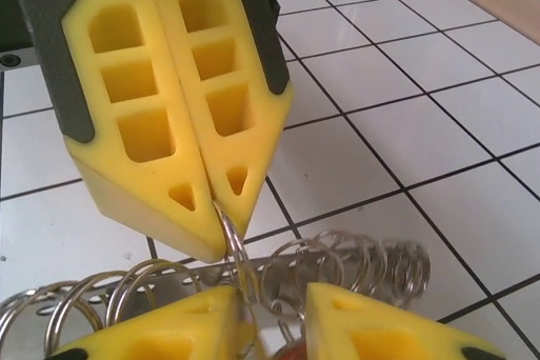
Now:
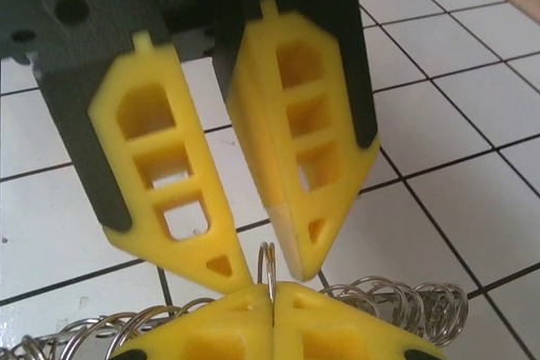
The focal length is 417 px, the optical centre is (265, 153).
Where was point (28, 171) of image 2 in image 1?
[29, 189]
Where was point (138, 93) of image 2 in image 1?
moved
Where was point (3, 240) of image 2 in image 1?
[2, 258]
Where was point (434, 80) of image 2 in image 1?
[431, 94]
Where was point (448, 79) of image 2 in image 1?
[445, 93]
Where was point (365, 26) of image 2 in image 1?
[361, 46]
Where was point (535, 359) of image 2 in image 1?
out of view
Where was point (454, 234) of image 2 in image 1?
[459, 243]
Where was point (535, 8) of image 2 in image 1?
[526, 26]
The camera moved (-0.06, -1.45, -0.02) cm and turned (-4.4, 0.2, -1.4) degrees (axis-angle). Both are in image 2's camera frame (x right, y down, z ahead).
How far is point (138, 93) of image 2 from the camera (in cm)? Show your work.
Match in image 1: it moved, so can't triangulate
Estimated depth ≈ 8.5 cm
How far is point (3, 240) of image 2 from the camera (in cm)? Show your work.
Match in image 1: (2, 258)
Lens distortion: small
With the camera's turn undone = (2, 258) rotated by (4.4, -0.2, 1.4) degrees = (2, 218)
Disparity in y = 218 - 240 = -22 px
Pixels from centre = 218 - 153 = 65 px
Depth = (focal length * move down - pixels from centre * move ahead) / disparity = (417 * (-1.45) - 65 * (-0.02)) / (-22) = (-604.65 - (-1.3)) / (-22) = -603.35 / (-22) = 27.4 cm
